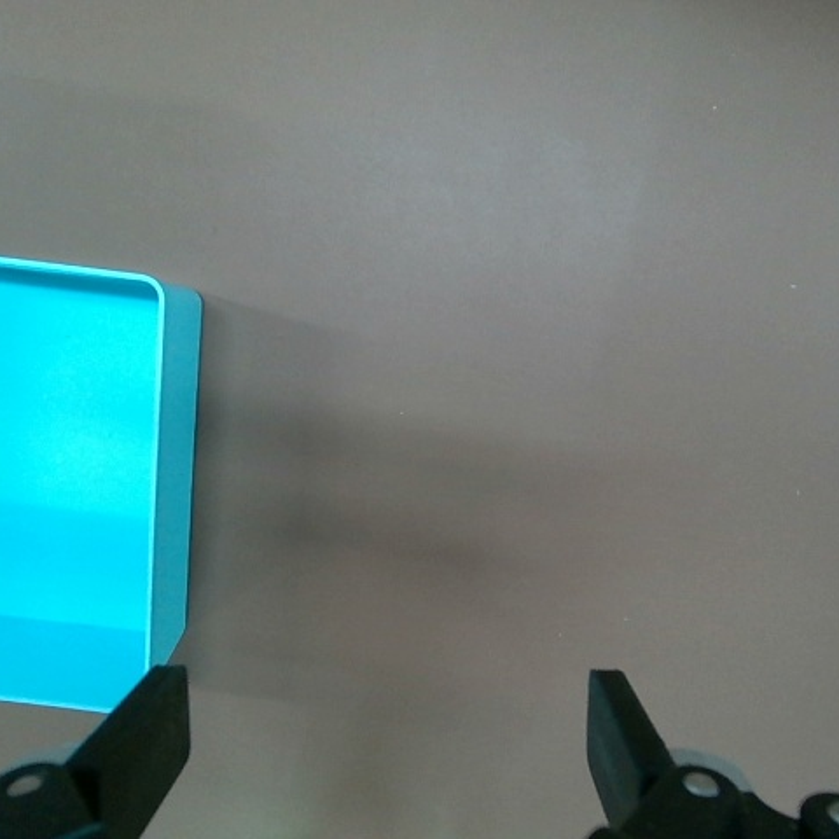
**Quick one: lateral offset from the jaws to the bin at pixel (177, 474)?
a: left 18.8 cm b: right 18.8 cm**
a

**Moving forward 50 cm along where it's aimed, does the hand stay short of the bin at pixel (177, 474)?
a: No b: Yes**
a

